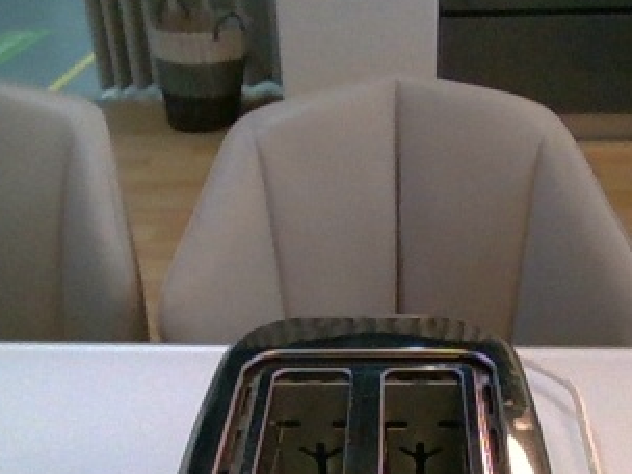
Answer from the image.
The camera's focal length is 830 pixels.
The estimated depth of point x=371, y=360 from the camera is 41 cm.
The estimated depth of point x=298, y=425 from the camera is 41 cm.
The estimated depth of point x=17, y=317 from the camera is 100 cm.
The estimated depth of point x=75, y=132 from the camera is 94 cm.
